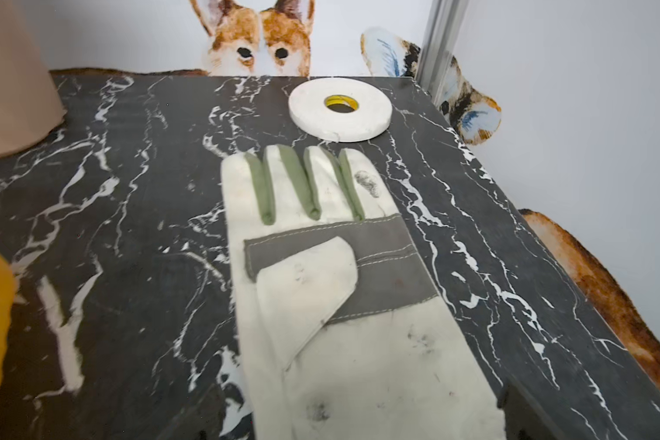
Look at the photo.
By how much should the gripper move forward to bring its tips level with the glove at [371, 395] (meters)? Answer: ~0.044 m
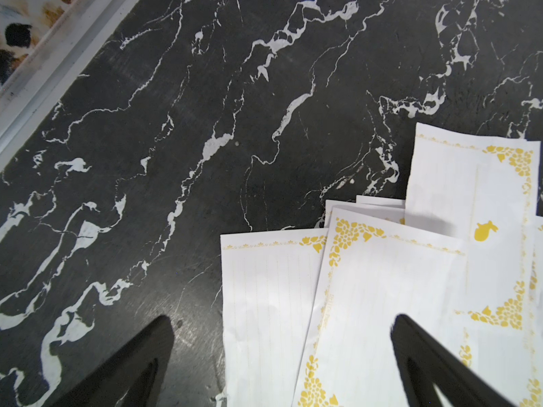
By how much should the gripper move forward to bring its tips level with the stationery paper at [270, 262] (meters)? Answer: ~0.073 m
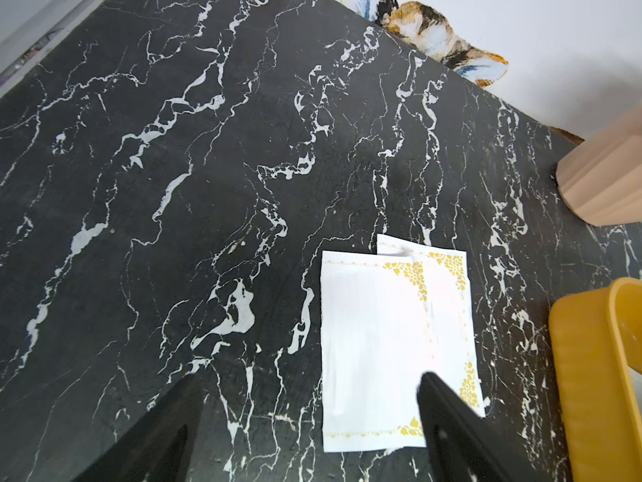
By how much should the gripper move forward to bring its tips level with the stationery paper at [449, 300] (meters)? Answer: ~0.149 m
